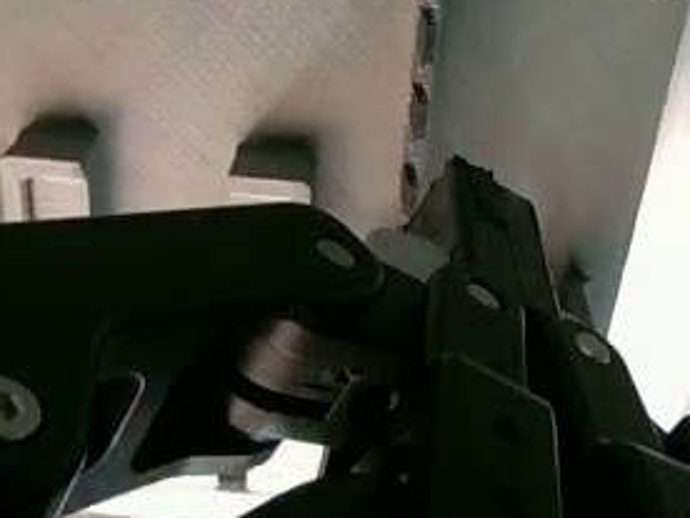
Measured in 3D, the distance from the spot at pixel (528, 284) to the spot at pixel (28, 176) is 12 centimetres.
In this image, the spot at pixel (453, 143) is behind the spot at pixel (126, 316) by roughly 12 centimetres.
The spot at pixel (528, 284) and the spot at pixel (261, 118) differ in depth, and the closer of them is the spot at pixel (528, 284).
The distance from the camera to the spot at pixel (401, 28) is 20 centimetres.
